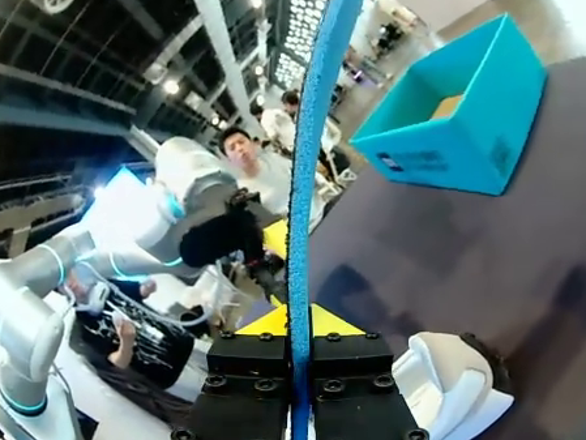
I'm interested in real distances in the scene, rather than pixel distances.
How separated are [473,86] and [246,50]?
8.11 m

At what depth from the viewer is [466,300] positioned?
26.8cm

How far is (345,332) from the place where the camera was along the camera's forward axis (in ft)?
0.29

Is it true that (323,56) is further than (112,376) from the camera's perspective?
No

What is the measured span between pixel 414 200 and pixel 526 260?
29.6cm

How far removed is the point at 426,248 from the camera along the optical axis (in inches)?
15.44

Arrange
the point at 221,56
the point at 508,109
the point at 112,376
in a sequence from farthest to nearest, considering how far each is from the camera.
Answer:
the point at 221,56 → the point at 112,376 → the point at 508,109

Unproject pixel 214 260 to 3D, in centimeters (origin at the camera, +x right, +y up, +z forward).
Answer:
(-10.2, -5.3, 34.5)

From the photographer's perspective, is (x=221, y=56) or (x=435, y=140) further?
(x=221, y=56)

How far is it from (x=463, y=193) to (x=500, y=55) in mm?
234

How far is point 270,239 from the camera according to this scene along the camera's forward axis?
259 mm

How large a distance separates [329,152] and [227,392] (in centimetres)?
252.0

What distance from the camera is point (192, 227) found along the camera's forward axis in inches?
11.95

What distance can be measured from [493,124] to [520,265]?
0.616ft

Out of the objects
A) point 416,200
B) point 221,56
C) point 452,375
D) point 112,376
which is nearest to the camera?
point 452,375

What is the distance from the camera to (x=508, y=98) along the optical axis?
0.28 meters

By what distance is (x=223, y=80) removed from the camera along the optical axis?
6.87m

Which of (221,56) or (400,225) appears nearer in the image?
(400,225)

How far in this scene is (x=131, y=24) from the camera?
11.496 ft

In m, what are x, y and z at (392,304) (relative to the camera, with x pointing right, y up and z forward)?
(0.147, -0.128, 0.379)

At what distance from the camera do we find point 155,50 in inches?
182.24

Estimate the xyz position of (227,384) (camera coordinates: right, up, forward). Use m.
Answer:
(-0.020, -0.049, 0.070)

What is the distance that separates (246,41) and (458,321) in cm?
835.4
